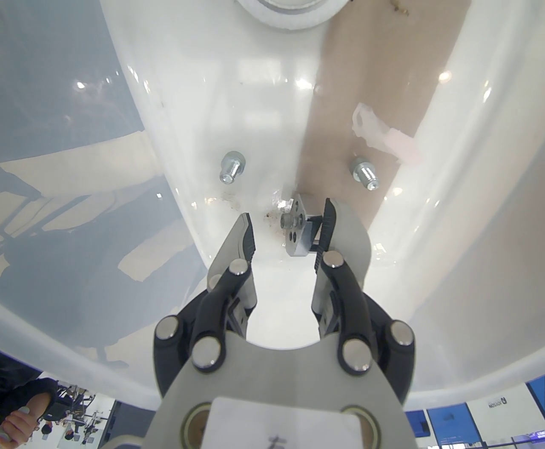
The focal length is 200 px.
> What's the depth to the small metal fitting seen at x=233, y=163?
0.113 metres
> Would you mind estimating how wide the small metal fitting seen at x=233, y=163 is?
0.013 metres
